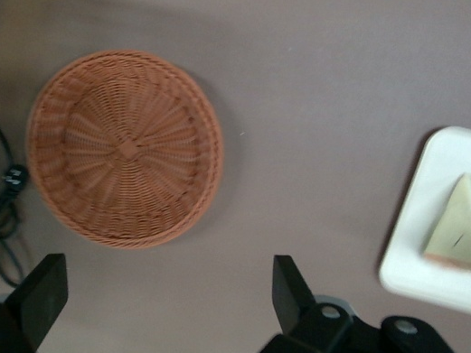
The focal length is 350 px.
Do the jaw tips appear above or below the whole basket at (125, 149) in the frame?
below
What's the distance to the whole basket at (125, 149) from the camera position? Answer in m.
0.545
